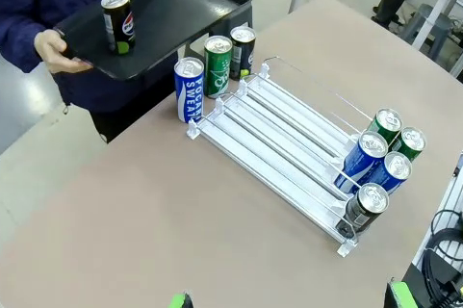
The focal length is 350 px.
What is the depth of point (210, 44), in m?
0.603
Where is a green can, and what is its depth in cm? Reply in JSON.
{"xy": [218, 46], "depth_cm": 60.3}
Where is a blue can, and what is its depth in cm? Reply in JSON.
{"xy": [189, 68], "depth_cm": 57.4}
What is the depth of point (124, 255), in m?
0.548
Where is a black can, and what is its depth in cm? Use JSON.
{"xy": [115, 4], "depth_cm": 49.3}
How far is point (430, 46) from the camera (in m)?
2.214
